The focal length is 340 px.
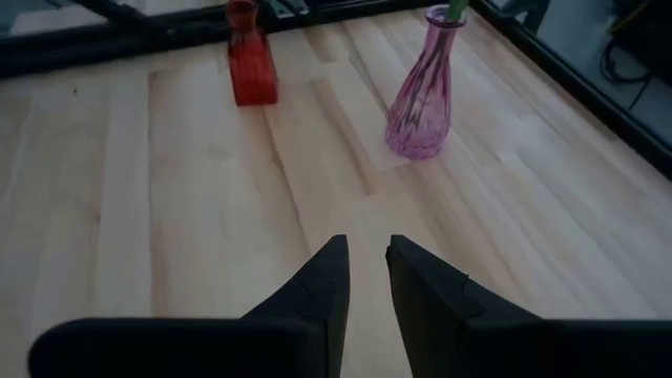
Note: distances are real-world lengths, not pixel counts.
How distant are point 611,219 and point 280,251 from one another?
0.325 metres

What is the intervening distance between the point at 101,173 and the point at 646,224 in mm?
560

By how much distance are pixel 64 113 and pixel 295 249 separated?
351 mm

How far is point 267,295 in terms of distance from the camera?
0.288 meters

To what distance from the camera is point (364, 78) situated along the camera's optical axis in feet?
1.520

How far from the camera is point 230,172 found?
0.365 m

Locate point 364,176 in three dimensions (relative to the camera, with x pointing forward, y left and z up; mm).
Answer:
(363, -28, 14)

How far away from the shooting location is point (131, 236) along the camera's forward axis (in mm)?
319

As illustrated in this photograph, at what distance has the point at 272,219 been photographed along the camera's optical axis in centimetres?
33.1

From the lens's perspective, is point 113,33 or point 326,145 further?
point 113,33

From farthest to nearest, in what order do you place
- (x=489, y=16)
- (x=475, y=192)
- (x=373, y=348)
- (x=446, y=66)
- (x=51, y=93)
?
1. (x=489, y=16)
2. (x=51, y=93)
3. (x=475, y=192)
4. (x=446, y=66)
5. (x=373, y=348)

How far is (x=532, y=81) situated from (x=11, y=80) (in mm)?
708

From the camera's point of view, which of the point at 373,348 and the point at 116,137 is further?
the point at 116,137

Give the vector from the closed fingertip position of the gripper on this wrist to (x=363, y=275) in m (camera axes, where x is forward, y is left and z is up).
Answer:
(0.190, -0.011, -0.056)

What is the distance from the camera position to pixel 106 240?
1.035 feet

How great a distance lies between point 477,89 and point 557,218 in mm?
202

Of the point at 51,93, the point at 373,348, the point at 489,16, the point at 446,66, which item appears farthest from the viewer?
the point at 489,16

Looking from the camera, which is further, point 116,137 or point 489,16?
point 489,16

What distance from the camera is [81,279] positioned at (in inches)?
11.56

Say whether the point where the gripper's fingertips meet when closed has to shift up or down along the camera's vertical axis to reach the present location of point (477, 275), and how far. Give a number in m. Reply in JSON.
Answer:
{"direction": "down", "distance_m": 0.057}

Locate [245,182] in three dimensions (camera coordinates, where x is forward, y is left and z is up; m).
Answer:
(0.358, 0.098, 0.009)

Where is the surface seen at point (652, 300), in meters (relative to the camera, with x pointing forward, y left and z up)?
(0.288, -0.267, -0.094)

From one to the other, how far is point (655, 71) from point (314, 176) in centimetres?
229.0

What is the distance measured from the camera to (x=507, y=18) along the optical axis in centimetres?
52.1

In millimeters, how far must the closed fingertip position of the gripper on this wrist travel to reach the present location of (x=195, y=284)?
236

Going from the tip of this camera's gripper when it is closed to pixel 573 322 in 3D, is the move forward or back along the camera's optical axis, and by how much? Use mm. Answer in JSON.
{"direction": "back", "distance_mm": 73}

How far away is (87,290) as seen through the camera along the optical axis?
28.8cm
